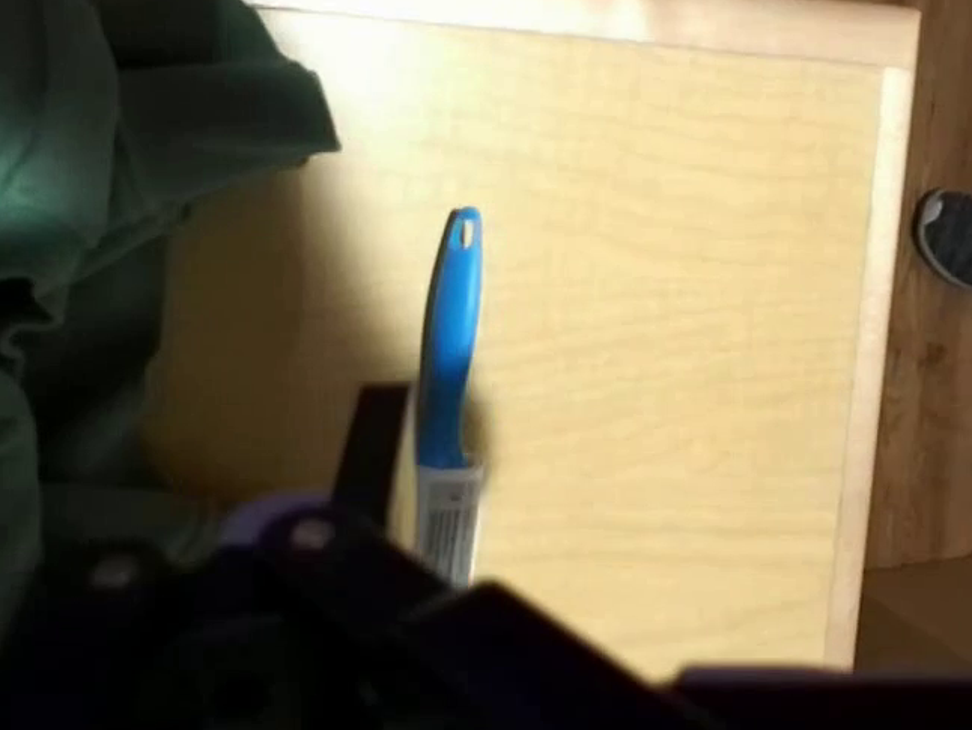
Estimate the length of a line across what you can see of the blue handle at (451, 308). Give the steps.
True size ~ 8.8 cm
Edge pixels: (440, 467), (459, 209)
Apparent size = sqrt((459 - 440)**2 + (467 - 209)**2) = 259 px
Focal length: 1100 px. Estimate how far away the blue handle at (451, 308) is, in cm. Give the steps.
Depth = focal length * true size / apparent size = 1100 * 8.8 / 259 = 37.4 cm
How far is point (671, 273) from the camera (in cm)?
41.7
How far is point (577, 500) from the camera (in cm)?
41.5
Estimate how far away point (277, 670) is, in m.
0.104
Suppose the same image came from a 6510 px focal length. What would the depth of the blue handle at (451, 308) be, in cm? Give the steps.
Depth = focal length * true size / apparent size = 6510 * 8.8 / 259 = 221.2 cm
